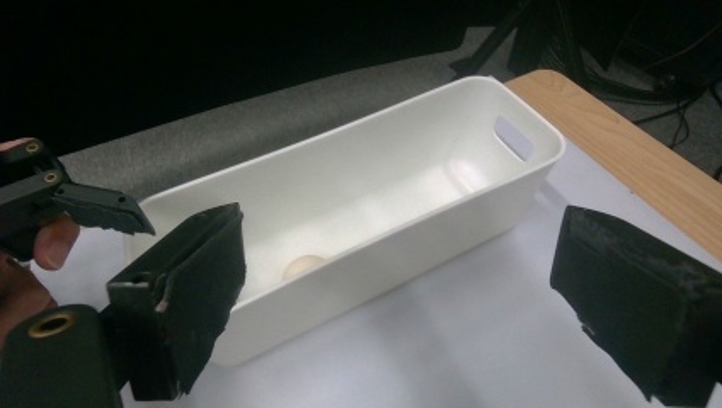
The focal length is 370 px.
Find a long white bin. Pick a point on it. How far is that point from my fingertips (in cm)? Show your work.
Where the fingertips would meet: at (389, 225), depth ≈ 11.2 cm
Long white bin: at (389, 192), depth ≈ 33.9 cm
Ahead = object depth - fingertip depth = 33.9 - 11.2 = 22.7 cm
Right of the fingertips ≈ 1.7 cm
Down from the fingertips ≈ -1.6 cm
Distance = √(ahead² + right² + down²) = √(22.7² + 1.7² + (-1.6)²) = 22.8 cm
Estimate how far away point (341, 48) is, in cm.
122.4
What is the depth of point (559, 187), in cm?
33.9
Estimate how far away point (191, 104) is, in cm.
117.9
